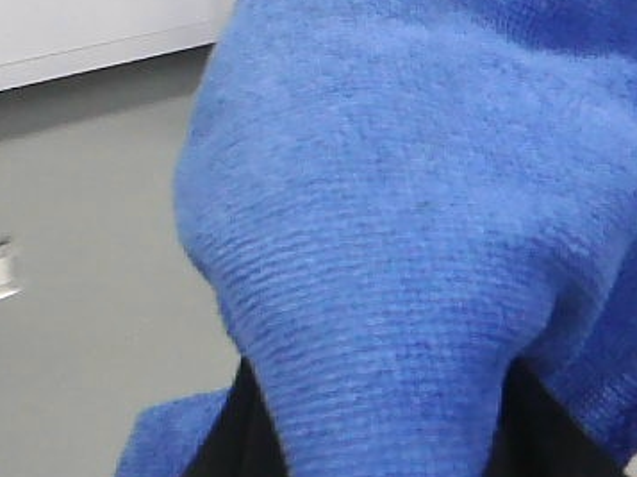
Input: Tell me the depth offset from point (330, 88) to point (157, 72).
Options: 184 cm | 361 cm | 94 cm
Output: 184 cm
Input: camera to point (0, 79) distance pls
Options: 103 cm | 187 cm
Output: 187 cm
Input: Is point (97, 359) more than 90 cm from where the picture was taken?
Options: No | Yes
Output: Yes
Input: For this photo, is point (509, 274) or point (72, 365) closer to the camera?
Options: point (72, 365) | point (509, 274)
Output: point (509, 274)
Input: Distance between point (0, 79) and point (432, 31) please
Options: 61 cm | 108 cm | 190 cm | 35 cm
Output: 190 cm
